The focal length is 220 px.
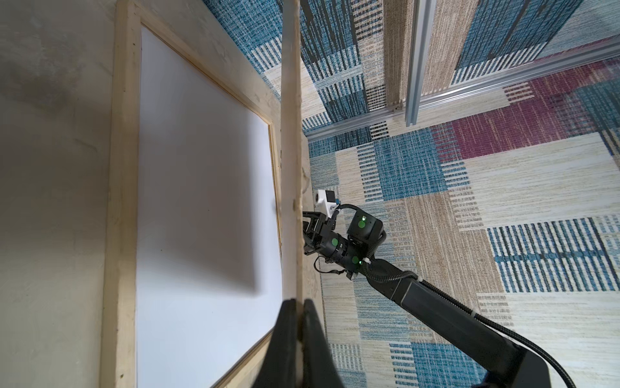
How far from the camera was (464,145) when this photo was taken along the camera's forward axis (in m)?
0.669

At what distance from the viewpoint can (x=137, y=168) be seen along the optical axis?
233 millimetres

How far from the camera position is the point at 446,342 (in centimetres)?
59.1

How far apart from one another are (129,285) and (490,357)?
0.506 metres

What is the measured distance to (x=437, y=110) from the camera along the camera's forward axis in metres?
0.722

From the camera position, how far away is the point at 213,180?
0.335 m

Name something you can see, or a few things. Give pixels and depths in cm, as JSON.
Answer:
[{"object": "plain white sheet", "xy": [201, 168], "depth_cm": 31.7}]

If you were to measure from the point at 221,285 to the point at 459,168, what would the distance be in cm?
72.5

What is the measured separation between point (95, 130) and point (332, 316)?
29.68 inches

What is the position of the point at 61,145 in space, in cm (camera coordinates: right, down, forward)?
(-19.7, -3.3, 18.0)

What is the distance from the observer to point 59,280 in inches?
6.46

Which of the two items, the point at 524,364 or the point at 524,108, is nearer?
the point at 524,364

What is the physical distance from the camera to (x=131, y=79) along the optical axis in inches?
9.59

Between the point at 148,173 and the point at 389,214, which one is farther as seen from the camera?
the point at 389,214

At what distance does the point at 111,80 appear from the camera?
0.224 metres

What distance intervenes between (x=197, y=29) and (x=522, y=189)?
853 mm

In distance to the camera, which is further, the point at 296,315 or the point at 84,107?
the point at 84,107

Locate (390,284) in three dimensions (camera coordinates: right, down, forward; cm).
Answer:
(18.1, 17.7, 42.5)
